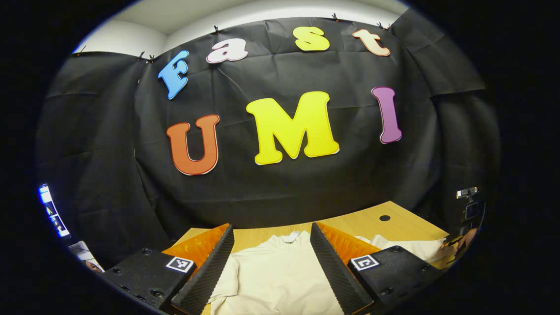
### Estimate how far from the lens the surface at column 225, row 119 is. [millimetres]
643 mm

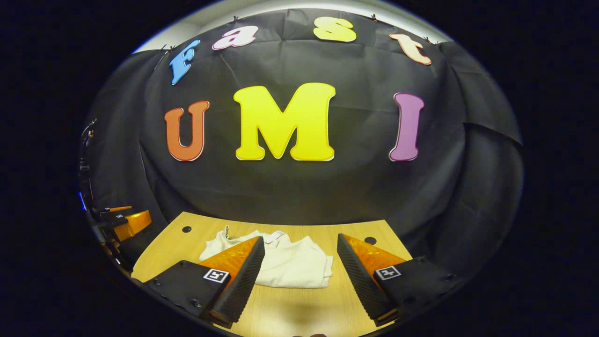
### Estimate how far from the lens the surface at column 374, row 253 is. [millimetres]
94 mm

